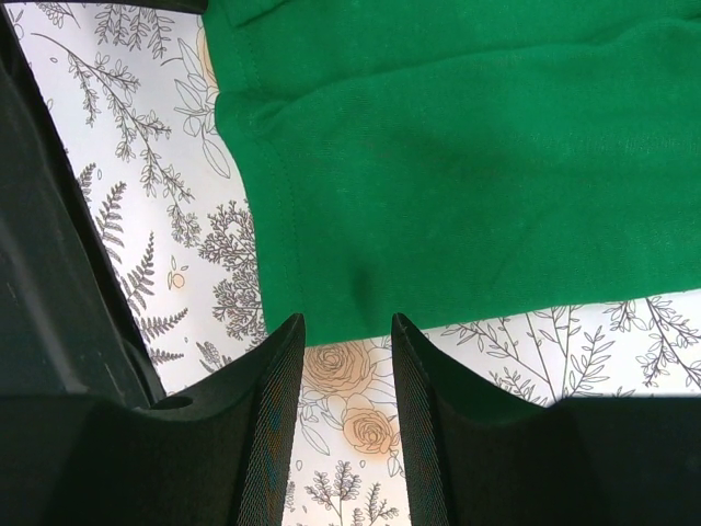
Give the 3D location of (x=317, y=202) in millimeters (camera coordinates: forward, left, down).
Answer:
(186, 15, -28)

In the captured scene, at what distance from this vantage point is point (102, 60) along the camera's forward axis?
204 millimetres

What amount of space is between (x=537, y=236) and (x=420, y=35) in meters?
0.09

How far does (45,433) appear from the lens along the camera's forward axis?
3.2 cm

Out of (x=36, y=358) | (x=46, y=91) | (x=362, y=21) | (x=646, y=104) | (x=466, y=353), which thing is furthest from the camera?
(x=36, y=358)

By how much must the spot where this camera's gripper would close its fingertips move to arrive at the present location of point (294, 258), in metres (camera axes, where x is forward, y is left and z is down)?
(0.045, 0.024, -0.024)

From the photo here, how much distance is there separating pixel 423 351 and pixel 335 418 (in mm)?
128

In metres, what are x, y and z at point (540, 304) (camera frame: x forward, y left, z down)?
(0.169, -0.075, 0.014)

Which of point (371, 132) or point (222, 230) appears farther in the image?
point (222, 230)

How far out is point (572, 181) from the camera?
6.08 inches

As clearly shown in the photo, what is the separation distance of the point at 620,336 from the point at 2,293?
0.34 m

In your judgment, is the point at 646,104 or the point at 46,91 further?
the point at 46,91

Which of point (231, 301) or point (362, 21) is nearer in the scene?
point (362, 21)

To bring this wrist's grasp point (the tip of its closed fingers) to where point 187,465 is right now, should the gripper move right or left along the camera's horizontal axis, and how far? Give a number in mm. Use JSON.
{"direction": "left", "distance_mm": 18}

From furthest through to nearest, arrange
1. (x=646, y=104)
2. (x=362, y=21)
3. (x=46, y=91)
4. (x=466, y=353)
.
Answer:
(x=46, y=91) → (x=466, y=353) → (x=362, y=21) → (x=646, y=104)

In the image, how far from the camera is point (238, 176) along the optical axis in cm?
20.0

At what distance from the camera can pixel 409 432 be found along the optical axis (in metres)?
0.10

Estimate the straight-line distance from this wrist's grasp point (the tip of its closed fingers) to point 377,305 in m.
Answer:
0.04

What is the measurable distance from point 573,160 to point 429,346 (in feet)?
0.30

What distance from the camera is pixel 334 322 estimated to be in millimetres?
196

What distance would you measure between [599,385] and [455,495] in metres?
0.15

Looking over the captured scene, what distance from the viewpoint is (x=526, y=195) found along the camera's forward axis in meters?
0.16

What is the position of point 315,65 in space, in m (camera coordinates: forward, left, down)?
(0.175, 0.014, -0.083)

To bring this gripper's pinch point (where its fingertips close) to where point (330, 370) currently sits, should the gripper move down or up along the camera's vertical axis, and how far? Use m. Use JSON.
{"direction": "down", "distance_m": 0.032}

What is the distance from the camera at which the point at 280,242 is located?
0.20 metres

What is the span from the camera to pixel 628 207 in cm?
15.2

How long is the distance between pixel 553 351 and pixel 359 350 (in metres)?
0.09
